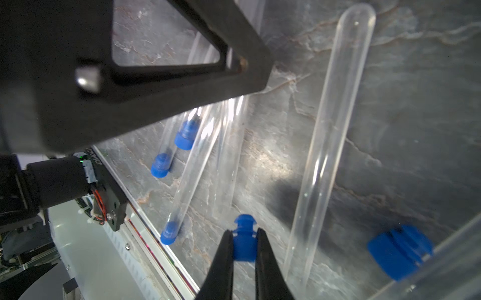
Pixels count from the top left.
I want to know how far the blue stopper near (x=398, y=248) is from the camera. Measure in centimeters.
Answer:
I'd estimate 7.4 centimeters.
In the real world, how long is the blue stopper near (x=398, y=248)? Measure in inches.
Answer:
Probably 0.9 inches.
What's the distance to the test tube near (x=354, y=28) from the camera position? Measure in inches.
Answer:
Around 3.0 inches.
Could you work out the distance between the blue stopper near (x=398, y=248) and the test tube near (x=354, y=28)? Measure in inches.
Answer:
3.7 inches or so.
